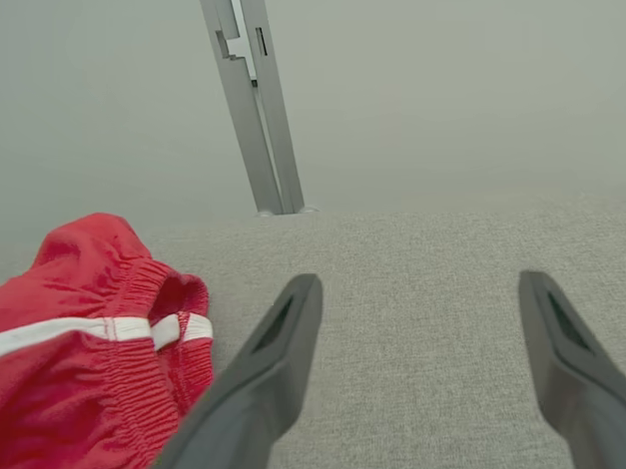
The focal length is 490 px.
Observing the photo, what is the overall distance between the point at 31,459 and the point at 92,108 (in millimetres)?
662

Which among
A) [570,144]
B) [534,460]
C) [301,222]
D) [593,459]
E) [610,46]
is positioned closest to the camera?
[593,459]

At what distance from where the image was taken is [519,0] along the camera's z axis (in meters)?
0.61

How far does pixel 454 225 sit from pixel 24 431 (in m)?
0.31

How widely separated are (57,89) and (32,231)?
0.24 metres

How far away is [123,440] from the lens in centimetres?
18.8

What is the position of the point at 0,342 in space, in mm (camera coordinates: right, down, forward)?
(-114, 40, 201)

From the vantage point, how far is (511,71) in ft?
2.15

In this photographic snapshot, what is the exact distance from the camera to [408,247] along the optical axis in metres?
0.37

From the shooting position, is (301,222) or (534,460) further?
(301,222)

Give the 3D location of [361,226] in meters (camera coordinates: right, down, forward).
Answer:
(0.041, -0.007, 0.417)

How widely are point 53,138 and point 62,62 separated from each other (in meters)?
0.12

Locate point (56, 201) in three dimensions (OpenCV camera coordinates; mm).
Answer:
(-395, -52, 845)

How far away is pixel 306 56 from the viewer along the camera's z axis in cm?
68.6

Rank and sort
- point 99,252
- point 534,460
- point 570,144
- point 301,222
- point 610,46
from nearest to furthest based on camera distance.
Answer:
point 534,460 < point 99,252 < point 301,222 < point 610,46 < point 570,144

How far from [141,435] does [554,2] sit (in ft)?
2.22

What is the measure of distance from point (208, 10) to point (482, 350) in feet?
1.95

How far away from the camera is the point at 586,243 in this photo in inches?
13.35

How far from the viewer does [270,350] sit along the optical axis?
88 millimetres

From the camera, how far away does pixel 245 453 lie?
2.83 inches

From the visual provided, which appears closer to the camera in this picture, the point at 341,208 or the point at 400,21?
the point at 400,21

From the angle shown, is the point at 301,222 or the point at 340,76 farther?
the point at 340,76

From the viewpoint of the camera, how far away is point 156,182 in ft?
2.65
